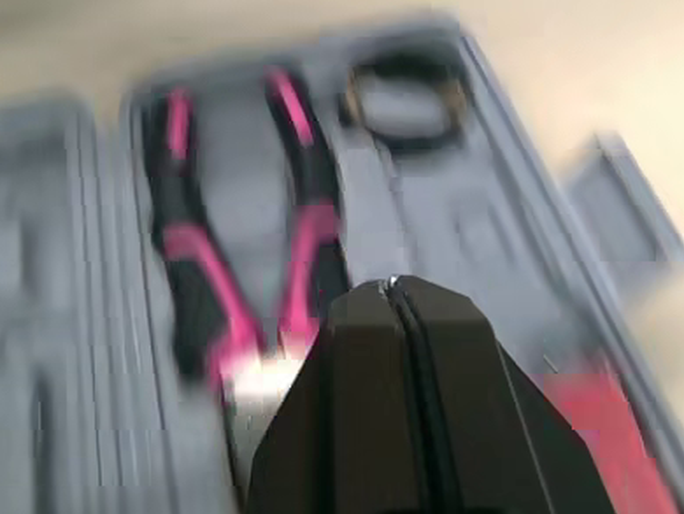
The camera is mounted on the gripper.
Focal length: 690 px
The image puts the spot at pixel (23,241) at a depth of 20.2 cm.
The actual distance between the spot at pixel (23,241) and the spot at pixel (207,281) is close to 5.9 cm.
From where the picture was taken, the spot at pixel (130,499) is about 15.8 cm away.
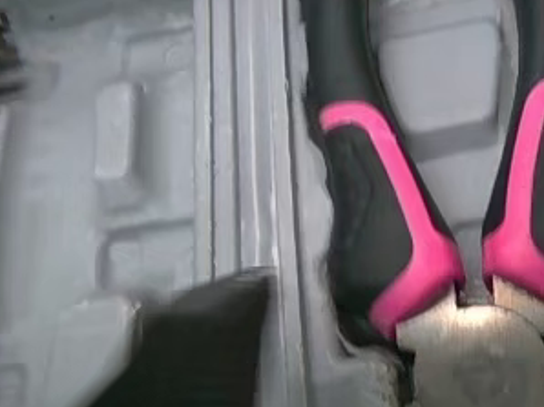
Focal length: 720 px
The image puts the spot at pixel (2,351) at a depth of 15.3 cm.
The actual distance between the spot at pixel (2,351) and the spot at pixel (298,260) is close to 6.5 cm.
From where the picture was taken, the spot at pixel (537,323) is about 11.6 cm away.
